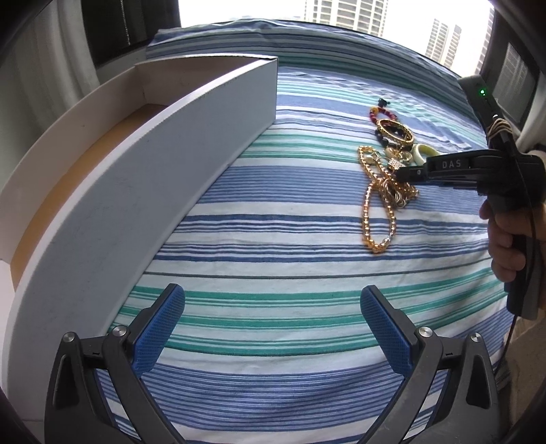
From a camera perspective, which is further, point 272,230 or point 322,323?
point 272,230

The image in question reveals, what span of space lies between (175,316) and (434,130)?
0.52 m

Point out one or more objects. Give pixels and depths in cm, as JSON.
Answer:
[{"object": "white box", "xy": [143, 178], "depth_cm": 12.5}]

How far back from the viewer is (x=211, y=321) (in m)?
0.14

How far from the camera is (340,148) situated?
25.3 cm

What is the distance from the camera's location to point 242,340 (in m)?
0.14

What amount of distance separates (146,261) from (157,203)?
5.3cm

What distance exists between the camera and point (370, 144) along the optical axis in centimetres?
26.2

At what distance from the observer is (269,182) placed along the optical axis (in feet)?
0.71

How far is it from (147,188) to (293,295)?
0.14m

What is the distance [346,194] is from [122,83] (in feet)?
1.43

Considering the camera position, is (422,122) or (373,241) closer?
(373,241)

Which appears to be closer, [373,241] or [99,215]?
[99,215]

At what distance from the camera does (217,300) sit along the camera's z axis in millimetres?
152

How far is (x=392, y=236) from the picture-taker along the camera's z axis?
0.607 ft

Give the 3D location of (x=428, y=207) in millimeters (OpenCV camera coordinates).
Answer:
(194, -23, 207)

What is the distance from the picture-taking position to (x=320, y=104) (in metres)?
0.32

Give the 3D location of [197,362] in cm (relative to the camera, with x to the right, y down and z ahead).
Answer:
(-5.5, 10.1, 12.6)
